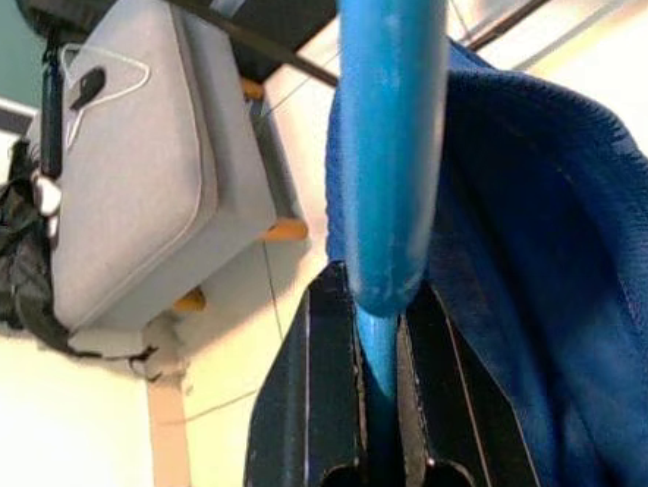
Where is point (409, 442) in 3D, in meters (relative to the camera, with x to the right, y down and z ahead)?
(0.010, 0.023, 0.072)

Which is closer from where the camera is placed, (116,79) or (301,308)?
(301,308)

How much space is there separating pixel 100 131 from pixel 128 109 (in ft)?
0.278

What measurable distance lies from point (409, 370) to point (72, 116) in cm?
117.8

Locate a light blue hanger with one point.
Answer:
(390,77)

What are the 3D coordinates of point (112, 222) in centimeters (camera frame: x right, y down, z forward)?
(-33.7, -3.4, 93.6)

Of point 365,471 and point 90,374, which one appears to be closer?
point 365,471

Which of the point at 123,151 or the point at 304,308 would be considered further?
the point at 123,151

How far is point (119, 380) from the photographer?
1.289 meters

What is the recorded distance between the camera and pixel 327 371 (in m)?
0.074

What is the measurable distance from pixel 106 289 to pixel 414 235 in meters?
0.967

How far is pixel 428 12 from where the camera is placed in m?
0.060

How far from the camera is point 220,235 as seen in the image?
95.2 centimetres

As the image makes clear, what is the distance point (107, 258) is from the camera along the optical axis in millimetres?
935

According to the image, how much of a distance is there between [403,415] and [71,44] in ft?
4.176

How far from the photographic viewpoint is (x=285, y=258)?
1.202 meters

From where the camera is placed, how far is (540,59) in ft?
2.887

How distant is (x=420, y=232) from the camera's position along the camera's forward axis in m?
0.068
